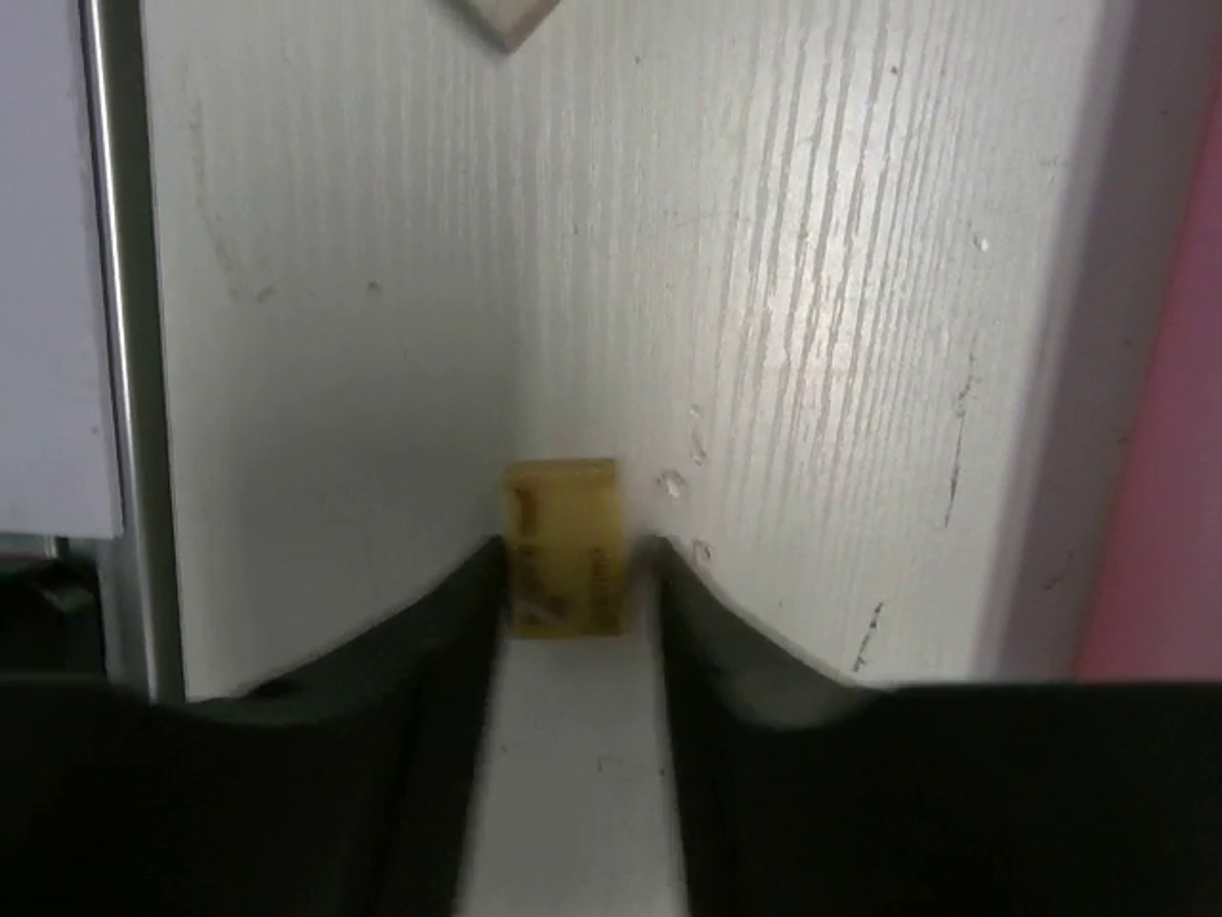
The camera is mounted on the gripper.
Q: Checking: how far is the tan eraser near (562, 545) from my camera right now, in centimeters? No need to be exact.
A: 14 centimeters
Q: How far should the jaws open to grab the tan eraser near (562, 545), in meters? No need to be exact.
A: 0.02 meters
